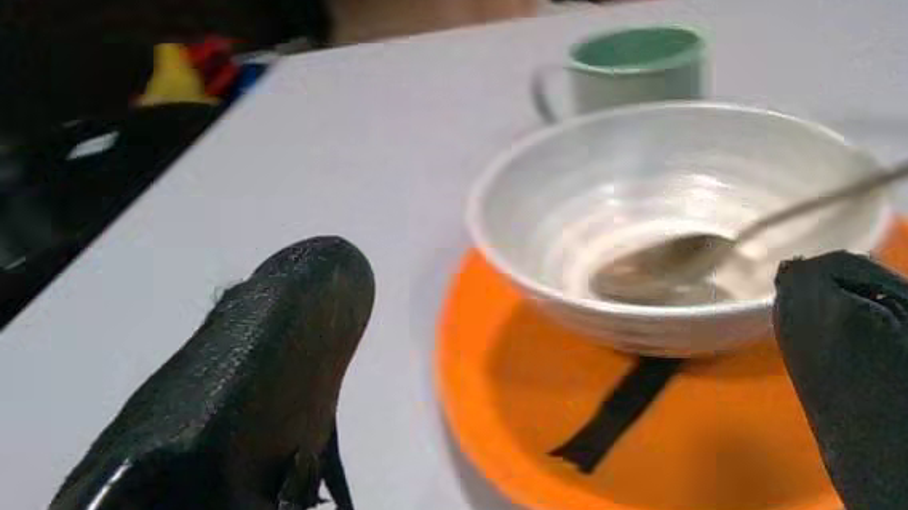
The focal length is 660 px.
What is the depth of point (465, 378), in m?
0.265
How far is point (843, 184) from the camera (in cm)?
25.9
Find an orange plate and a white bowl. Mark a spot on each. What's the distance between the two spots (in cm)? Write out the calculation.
Orange plate: pixel (720, 466), depth: about 22.3 cm
White bowl: pixel (609, 183), depth: about 32.7 cm
Difference across the image: about 10.6 cm
Depth difference = 32.7 - 22.3 = 10.4 cm
Straight-line distance = sqrt(difference across the image^2 + depth difference^2) = sqrt(10.6^2 + 10.4^2) = 14.8 cm
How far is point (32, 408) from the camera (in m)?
0.325
